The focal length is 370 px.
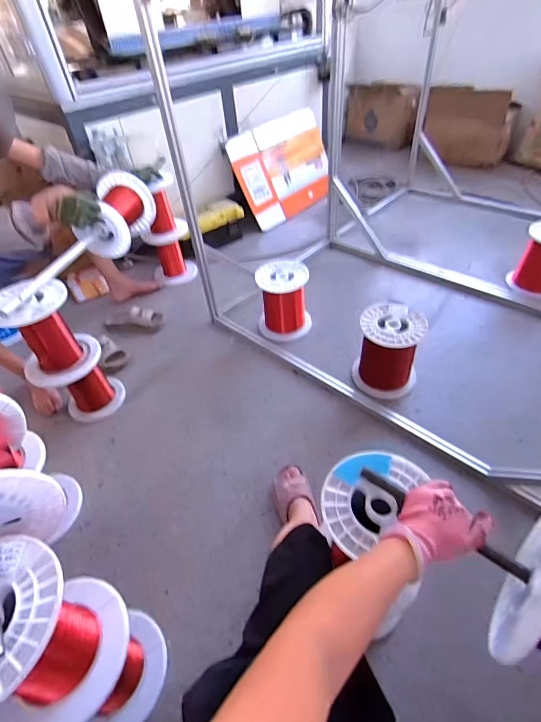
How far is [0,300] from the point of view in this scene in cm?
98.5

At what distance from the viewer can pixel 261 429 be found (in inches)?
44.98

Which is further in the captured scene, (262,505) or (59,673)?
(262,505)

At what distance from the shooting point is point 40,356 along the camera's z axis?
1.03m

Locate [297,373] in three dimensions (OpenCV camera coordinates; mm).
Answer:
(94, 42, 1278)

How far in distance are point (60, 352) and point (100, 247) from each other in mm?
395

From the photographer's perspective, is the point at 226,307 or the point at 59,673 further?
the point at 226,307

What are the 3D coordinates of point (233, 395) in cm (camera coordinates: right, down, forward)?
(-12.5, 11.7, 126.1)

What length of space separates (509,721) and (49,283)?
139.5 centimetres

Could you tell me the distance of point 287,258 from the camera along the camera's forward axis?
1.83m

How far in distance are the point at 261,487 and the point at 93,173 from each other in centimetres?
130.0

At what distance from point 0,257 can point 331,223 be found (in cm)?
138.1

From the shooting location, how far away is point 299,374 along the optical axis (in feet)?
4.18

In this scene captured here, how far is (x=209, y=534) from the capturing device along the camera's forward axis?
0.95 m

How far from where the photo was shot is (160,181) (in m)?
1.51

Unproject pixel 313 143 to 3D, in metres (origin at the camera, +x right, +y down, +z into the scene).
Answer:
(0.248, -1.250, 2.139)

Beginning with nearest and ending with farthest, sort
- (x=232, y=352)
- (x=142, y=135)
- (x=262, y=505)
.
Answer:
1. (x=262, y=505)
2. (x=232, y=352)
3. (x=142, y=135)

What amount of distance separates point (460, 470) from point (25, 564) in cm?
95.8

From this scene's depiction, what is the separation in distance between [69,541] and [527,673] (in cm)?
103.3

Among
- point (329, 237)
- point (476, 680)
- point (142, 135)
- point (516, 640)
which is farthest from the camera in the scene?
point (329, 237)

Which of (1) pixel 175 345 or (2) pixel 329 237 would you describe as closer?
(1) pixel 175 345

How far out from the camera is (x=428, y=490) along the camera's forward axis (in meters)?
0.50

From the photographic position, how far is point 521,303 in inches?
55.42
